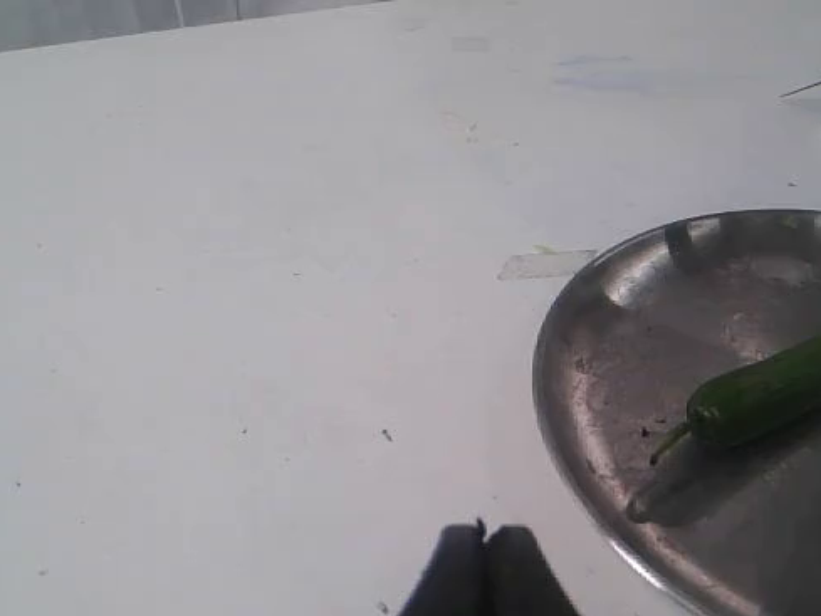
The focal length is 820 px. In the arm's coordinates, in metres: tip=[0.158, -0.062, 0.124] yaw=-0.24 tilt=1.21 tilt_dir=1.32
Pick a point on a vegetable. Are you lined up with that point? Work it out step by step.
Vegetable: pixel (764, 391)
Spot straight below the gripper: below the image
Error right in the image ≈ 0.105 m
Error up in the image ≈ 0.149 m
Image right, in the arm's axes = (cos(yaw), sin(yaw)) = (cos(-0.24), sin(-0.24)) = (0.971, -0.238)
Image up, in the arm's axes = (-sin(yaw), cos(yaw)) = (0.238, 0.971)
Move = error right × image right + error up × image up = 0.105 × (0.971, -0.238) + 0.149 × (0.238, 0.971) = (0.137, 0.120) m
Target = tip + move = (0.158, -0.062) + (0.137, 0.120) = (0.295, 0.058) m
Length of the move = √(0.137² + 0.120²) = 0.182 m
Lined up (within 0.02 m)? 0.182 ≥ 0.02, so no
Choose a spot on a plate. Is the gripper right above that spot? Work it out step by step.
Plate: pixel (781, 556)
Spot straight below the gripper: below the image
Error right in the image ≈ 0.099 m
Error up in the image ≈ 0.091 m
Image right, in the arm's axes = (cos(yaw), sin(yaw)) = (cos(-0.24), sin(-0.24)) = (0.971, -0.238)
Image up, in the arm's axes = (-sin(yaw), cos(yaw)) = (0.238, 0.971)
Move = error right × image right + error up × image up = 0.099 × (0.971, -0.238) + 0.091 × (0.238, 0.971) = (0.118, 0.065) m
Target = tip + move = (0.158, -0.062) + (0.118, 0.065) = (0.276, 0.003) m
Length of the move = √(0.118² + 0.065²) = 0.135 m
Lined up (within 0.02 m)? 0.135 ≥ 0.02, so no
